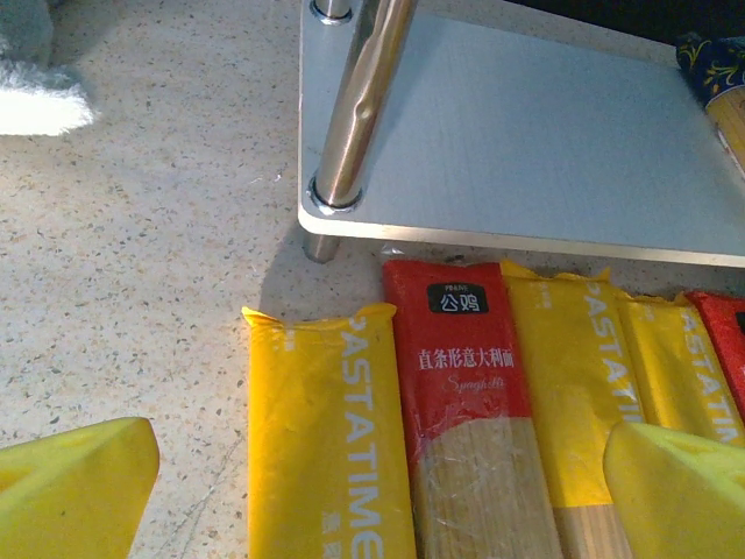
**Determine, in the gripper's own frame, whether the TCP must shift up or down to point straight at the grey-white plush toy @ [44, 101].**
Up.

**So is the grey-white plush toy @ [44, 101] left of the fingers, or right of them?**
Left.

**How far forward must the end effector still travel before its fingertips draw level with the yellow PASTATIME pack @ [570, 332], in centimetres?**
Roughly 18.5cm.

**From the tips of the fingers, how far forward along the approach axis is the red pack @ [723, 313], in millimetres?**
Roughly 233mm.

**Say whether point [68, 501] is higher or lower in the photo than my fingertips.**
Lower.

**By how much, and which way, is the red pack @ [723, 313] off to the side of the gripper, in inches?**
10.4in to the right.

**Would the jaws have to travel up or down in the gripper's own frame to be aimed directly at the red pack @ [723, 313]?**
Down.

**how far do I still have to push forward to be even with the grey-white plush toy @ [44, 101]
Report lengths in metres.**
Roughly 0.184m.

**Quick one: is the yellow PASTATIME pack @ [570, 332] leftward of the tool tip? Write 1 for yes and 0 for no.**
0

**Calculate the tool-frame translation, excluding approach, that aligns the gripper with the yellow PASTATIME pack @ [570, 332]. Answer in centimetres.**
12.7cm to the right / 9.4cm down.

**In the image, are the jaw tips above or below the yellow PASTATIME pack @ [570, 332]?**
Below.

